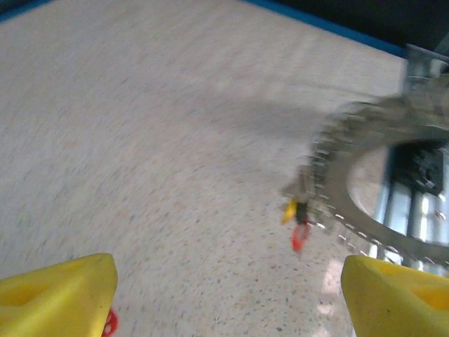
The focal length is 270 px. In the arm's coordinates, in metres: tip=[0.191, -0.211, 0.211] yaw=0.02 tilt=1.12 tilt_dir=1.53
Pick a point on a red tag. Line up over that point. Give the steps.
Red tag: at (111, 326)
Going straight down, the gripper lands at: (202, 332)
Gap right in the image ~ -0.084 m
Gap up in the image ~ 0.003 m
Image right, in the arm's axes = (cos(yaw), sin(yaw)) = (cos(0.02), sin(0.02)) = (1.000, 0.020)
Image up, in the arm's axes = (-sin(yaw), cos(yaw)) = (-0.020, 1.000)
Move = gap right * image right + gap up * image up = -0.084 * (1.000, 0.020) + 0.003 * (-0.020, 1.000) = (-0.084, 0.001) m
Goal = tip + move = (0.191, -0.211) + (-0.084, 0.001) = (0.107, -0.210) m
Length of the move = sqrt((-0.084)**2 + 0.001**2) = 0.084 m
Lined up already (within 0.02 m)? 0.084 >= 0.02, so no
